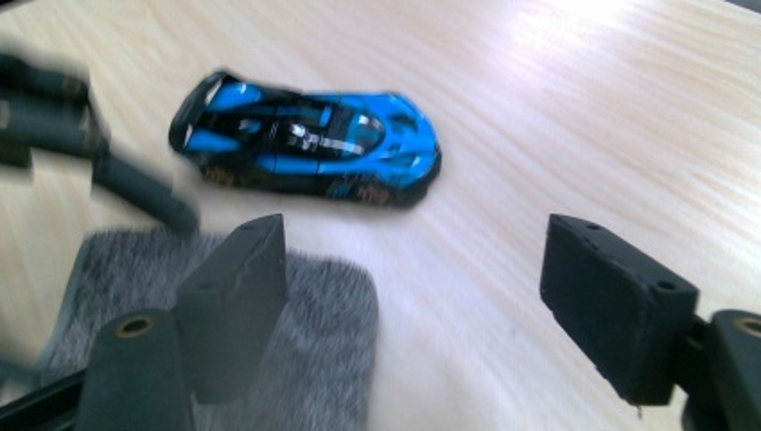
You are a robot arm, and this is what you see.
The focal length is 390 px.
### 30 millimeters of clearance, enough for the car near 309,142? Reply YES or NO.
NO

### What's the real length of the car near 309,142, longest dimension?
~152 millimeters

### Figure out whether the cloth near 327,351 or the car near 309,142 is nearer the camera.
The cloth

